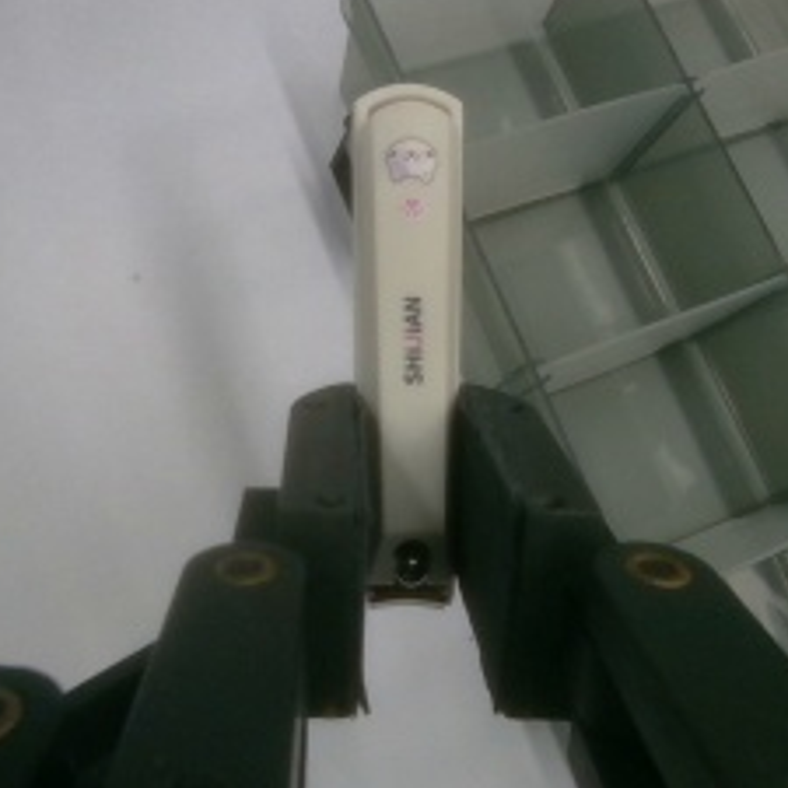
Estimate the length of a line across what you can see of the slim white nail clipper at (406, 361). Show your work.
Real size ~ 5.9 cm
Edges: (406, 85), (406, 597)
Apparent size = 597 - 85 = 512 px
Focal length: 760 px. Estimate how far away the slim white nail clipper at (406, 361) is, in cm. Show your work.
Distance = focal length * real size / apparent size = 760 * 5.9 / 512 = 8.8 cm
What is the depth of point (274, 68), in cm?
20.3
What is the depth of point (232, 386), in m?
0.18
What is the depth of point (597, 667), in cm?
6.9
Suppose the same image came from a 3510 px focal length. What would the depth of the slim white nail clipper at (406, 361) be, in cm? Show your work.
Distance = focal length * real size / apparent size = 3510 * 5.9 / 512 = 40.4 cm
